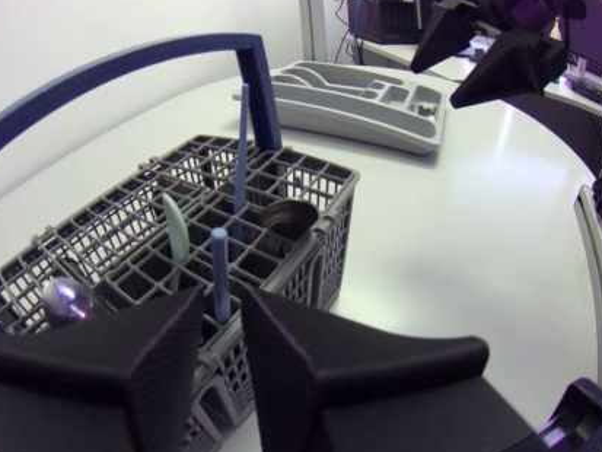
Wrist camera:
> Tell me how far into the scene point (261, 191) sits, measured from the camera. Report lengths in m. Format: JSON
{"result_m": 0.196}
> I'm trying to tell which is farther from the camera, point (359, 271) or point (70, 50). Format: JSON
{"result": "point (70, 50)"}
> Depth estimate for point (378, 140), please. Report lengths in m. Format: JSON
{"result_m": 0.487}
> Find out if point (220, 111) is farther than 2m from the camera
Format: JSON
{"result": false}
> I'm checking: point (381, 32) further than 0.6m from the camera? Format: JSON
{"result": true}
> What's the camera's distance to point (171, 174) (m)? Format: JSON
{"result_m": 0.221}
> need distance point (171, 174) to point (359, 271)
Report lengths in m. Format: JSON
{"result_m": 0.190}
